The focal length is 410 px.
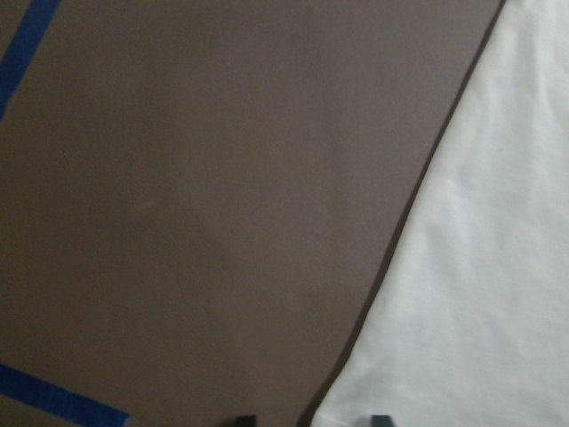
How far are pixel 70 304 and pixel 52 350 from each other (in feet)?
0.057

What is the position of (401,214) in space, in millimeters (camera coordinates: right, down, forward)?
(45, 0, 161)

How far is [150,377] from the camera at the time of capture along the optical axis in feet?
0.490

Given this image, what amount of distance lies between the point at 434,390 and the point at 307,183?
0.091m

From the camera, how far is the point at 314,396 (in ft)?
0.501

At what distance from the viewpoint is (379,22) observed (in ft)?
0.544

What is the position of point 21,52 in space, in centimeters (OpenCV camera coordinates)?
(-9.9, -6.1, 15.5)

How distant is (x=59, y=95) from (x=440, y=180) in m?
0.149

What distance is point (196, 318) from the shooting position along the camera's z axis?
0.152 m

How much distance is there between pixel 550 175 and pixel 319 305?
0.107 metres

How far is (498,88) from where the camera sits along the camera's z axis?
16.7cm

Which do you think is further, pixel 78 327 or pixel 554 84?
pixel 554 84

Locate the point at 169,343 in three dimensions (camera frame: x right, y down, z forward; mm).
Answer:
(-42, 47, 151)

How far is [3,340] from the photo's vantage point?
147 millimetres

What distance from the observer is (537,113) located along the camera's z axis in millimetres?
168

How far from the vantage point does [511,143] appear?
0.166m

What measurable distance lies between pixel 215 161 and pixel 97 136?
4.5 centimetres

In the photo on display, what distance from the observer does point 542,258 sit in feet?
0.534

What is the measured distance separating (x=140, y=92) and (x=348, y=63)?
0.081m
